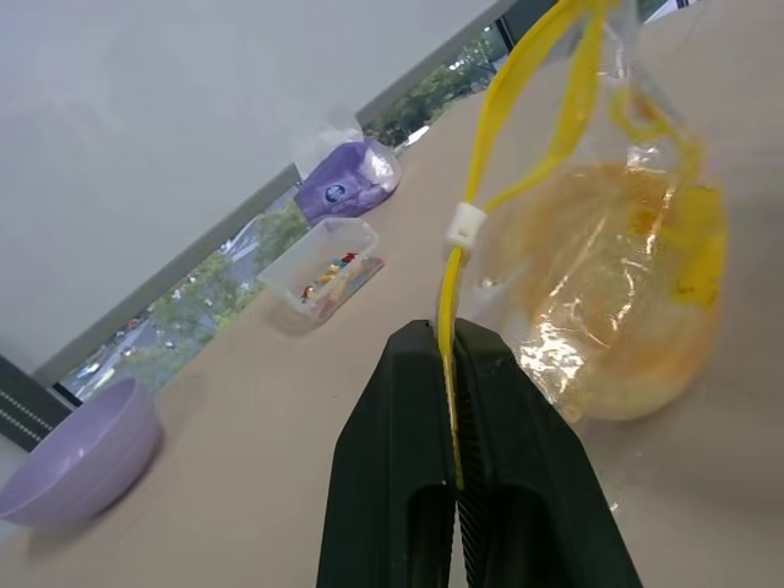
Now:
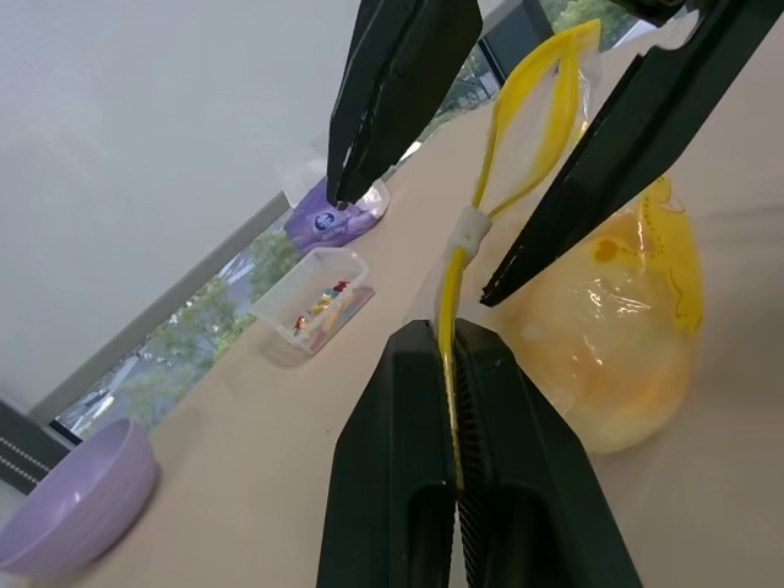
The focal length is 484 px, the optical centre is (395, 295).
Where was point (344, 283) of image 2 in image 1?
[353, 254]
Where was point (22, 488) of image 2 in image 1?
[24, 444]
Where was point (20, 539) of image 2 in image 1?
[23, 492]
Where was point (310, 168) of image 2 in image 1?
[322, 139]
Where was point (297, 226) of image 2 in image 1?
[307, 197]
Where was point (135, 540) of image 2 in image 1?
[137, 498]
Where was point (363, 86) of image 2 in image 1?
moved
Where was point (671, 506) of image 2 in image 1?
[687, 471]
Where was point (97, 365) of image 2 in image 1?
[101, 329]
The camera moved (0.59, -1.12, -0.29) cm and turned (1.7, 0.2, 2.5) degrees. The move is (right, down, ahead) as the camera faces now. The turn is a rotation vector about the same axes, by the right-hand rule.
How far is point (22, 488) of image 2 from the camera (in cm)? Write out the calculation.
Match in image 1: (24, 444)
Lens distortion: too large to triangulate
Depth ≈ 53.3 cm
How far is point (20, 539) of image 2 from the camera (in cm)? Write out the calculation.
Match in image 1: (23, 492)
Lens distortion: too large to triangulate
Depth ≈ 35.2 cm
